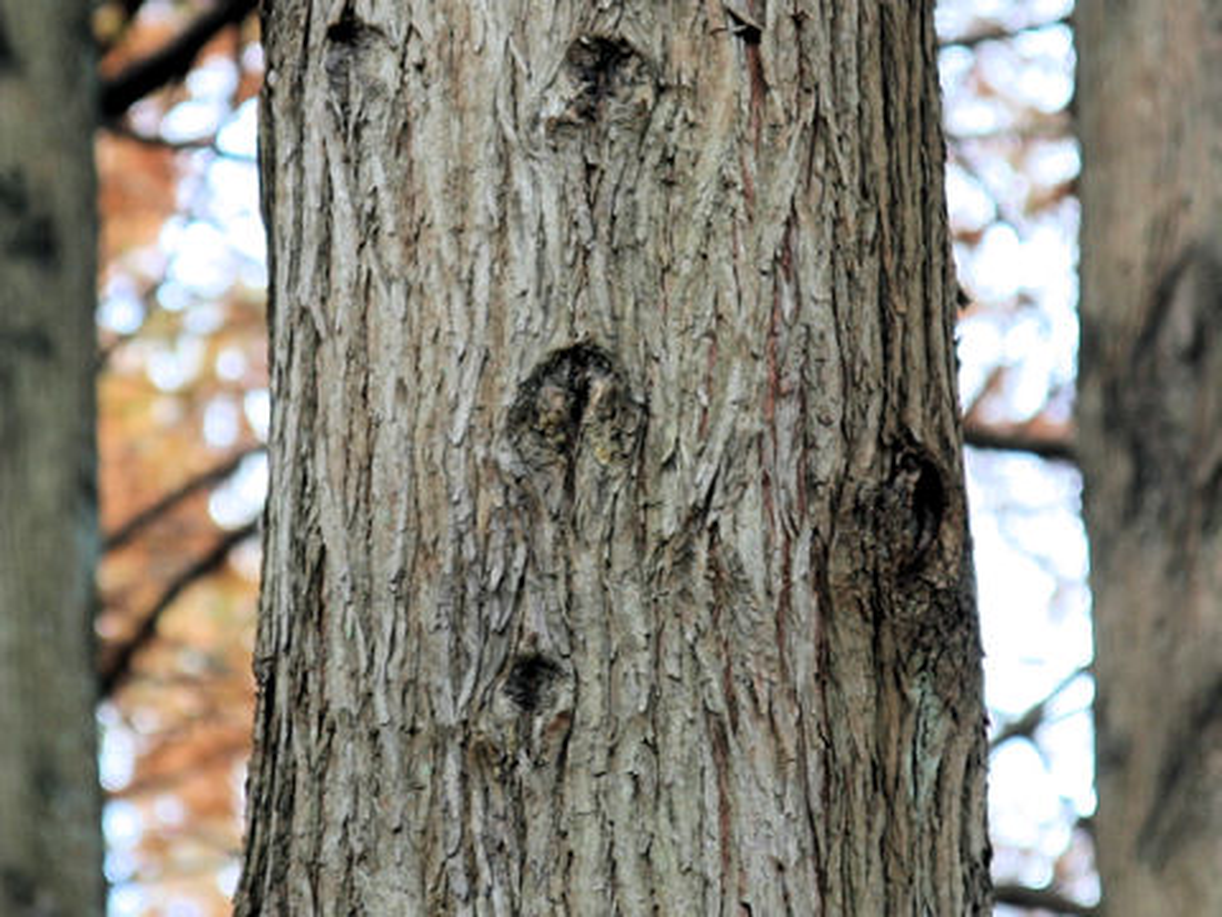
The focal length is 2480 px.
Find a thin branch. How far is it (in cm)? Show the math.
Location: (164, 604)
Opposite edges: (100, 691), (248, 523)
Apparent span = √((248 - 100)² + (691 - 523)²) = 224 px
True span ≈ 21.4 cm
Depth = focal length × true span / apparent span = 2480 × 21.4 / 224 = 236.9 cm
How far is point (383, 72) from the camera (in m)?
1.064
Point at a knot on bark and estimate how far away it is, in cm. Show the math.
Location: (910, 508)
Opposite edges: (905, 574), (917, 444)
Apparent span = √((917 - 905)² + (574 - 444)²) = 131 px
True span ≈ 5.5 cm
Depth = focal length × true span / apparent span = 2480 × 5.5 / 131 = 104.1 cm
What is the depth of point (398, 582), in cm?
103.2
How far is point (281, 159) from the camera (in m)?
1.086
